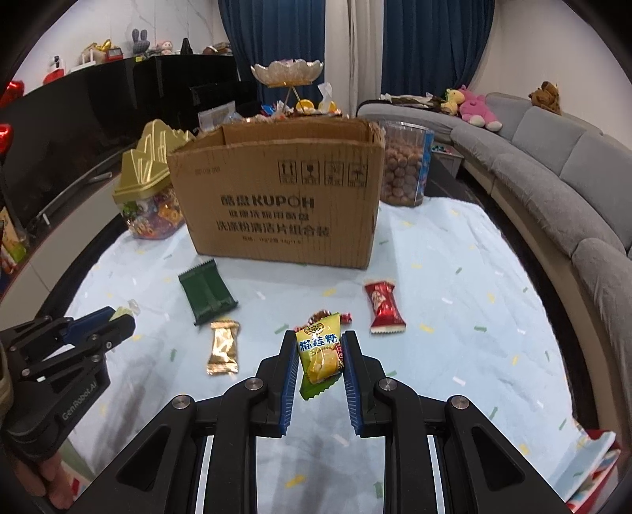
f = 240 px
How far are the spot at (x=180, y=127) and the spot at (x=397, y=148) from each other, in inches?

67.8 inches.

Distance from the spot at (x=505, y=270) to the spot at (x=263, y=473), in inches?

14.8 inches.

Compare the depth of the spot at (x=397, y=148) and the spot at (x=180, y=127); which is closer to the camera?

The spot at (x=397, y=148).

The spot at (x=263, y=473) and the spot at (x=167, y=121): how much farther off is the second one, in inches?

45.0 inches.

